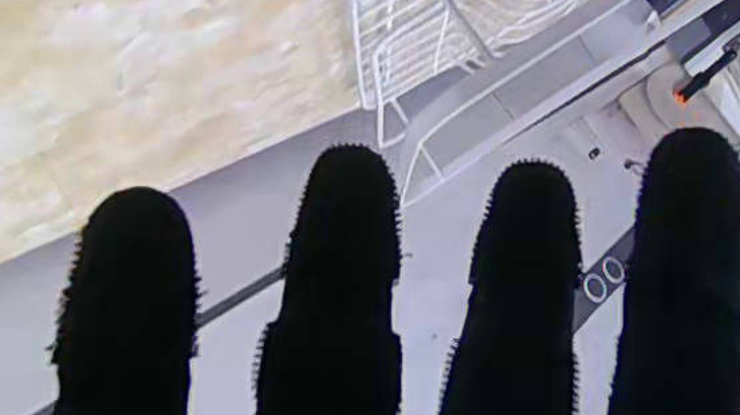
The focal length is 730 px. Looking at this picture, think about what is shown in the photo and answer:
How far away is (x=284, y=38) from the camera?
16.02 inches

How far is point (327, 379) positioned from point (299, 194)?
518 millimetres

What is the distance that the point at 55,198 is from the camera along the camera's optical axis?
426mm

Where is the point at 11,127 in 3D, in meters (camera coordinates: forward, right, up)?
(0.326, -0.147, 0.034)

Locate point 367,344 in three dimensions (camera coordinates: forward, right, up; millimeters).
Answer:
(103, 0, -19)

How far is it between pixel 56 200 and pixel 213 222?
153 mm

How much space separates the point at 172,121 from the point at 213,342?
0.590 ft

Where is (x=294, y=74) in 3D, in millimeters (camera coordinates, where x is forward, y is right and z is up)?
(471, -46, 85)

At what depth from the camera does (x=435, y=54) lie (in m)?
0.567

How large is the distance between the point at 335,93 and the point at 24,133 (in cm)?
25.8

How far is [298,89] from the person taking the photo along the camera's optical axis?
0.497m

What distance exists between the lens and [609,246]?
0.800 meters

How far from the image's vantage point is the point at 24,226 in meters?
0.444

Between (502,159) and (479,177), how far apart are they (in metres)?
0.041

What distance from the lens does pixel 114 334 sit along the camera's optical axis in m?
0.105

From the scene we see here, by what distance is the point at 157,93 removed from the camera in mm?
379

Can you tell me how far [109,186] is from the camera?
462 mm

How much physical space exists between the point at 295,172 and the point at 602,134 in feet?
1.442
